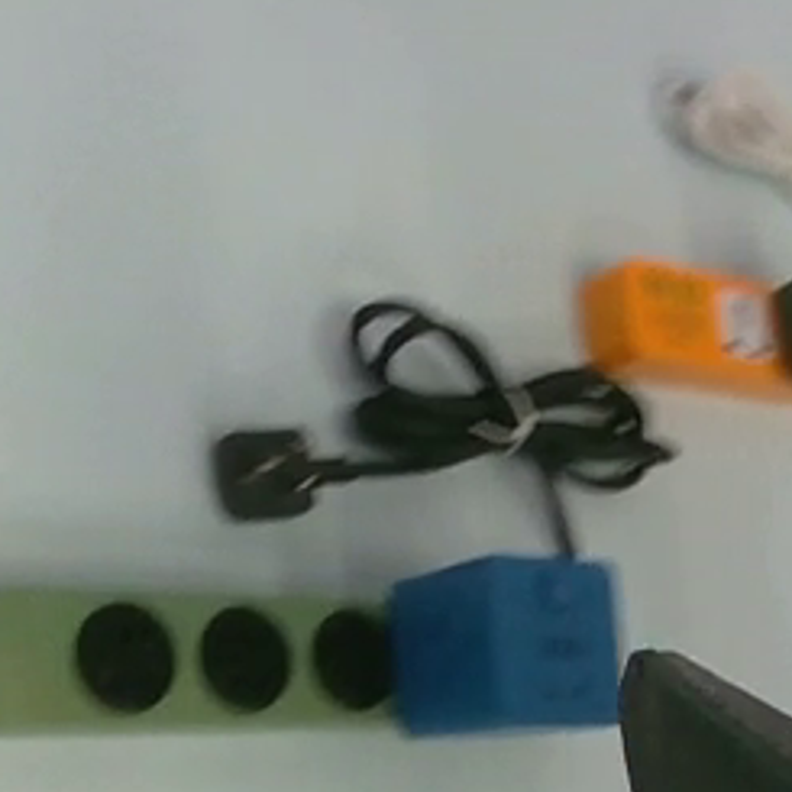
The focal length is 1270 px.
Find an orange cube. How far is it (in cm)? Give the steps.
Pixel: (677, 324)
Opposite edges: (690, 386), (706, 271)
Apparent size = sqrt((706 - 690)^2 + (386 - 271)^2) = 116 px
Actual size ≈ 5.7 cm
Distance from the camera = focal length * actual size / apparent size = 1270 * 5.7 / 116 = 62.4 cm
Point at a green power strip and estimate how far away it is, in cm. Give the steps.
Pixel: (56, 657)
Opposite edges: (176, 593), (176, 728)
Apparent size = 728 - 593 = 135 px
Actual size ≈ 4.6 cm
Distance from the camera = focal length * actual size / apparent size = 1270 * 4.6 / 135 = 43.3 cm
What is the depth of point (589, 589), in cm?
44.6
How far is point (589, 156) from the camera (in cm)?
62.7
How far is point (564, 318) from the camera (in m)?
0.594
